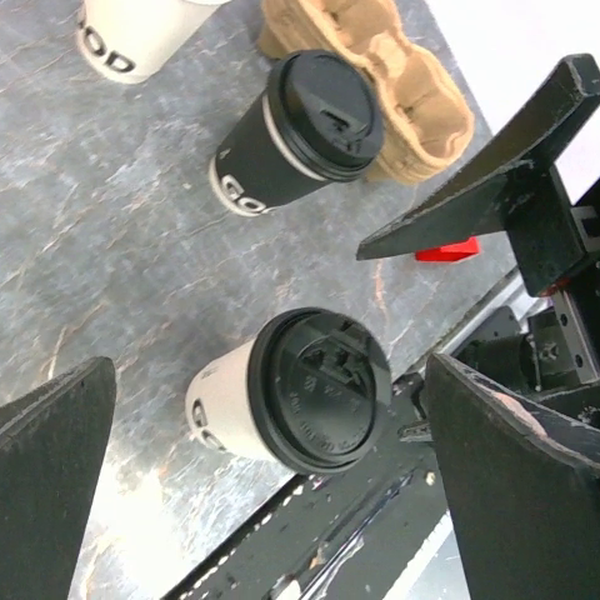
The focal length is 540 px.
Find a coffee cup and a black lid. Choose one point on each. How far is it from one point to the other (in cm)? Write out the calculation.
Coffee cup: pixel (304, 140), depth: about 32.7 cm
Black lid: pixel (319, 375), depth: about 27.8 cm
Difference across the image: about 13.6 cm
Depth difference = 32.7 - 27.8 = 4.9 cm
Distance = sqrt(difference across the image^2 + depth difference^2) = sqrt(13.6^2 + 4.9^2) = 14.5 cm
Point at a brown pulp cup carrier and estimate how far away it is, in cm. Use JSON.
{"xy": [353, 28], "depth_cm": 48.7}
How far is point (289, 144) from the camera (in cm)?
32.8
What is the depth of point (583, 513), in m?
0.073
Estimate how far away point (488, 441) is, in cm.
10.6
